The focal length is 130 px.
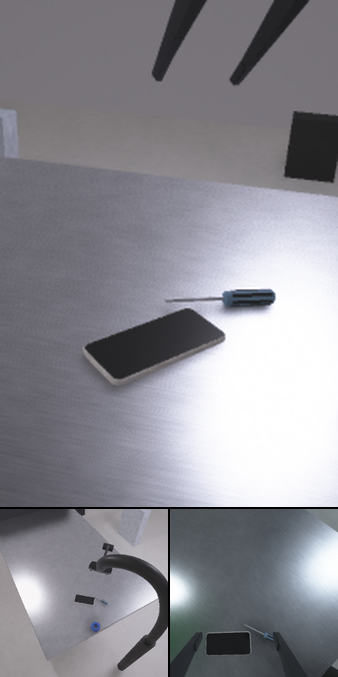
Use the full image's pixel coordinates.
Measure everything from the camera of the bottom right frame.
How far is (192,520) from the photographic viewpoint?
550 mm

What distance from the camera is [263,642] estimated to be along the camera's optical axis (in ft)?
1.44

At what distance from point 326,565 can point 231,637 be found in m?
0.43

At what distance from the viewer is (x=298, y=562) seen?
49.4cm

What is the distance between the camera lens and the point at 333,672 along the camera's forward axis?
669 mm

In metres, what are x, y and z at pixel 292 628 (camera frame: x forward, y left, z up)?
(0.446, -0.129, -0.120)

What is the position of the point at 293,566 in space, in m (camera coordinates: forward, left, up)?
(0.491, -0.147, 0.100)

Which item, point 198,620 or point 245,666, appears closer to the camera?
point 245,666

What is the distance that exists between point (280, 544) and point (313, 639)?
36.2 centimetres

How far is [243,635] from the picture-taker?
0.44 m

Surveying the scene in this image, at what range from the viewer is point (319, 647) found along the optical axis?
0.43 metres

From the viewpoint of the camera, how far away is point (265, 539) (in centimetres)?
51.8

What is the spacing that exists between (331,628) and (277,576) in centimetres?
24.9

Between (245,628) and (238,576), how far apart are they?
0.20m

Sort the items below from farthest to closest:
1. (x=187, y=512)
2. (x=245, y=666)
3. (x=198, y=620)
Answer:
(x=187, y=512)
(x=198, y=620)
(x=245, y=666)

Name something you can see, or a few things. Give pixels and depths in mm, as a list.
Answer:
- phone (228, 643): 434 mm
- screwdriver (265, 635): 425 mm

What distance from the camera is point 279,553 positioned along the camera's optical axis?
1.653 feet
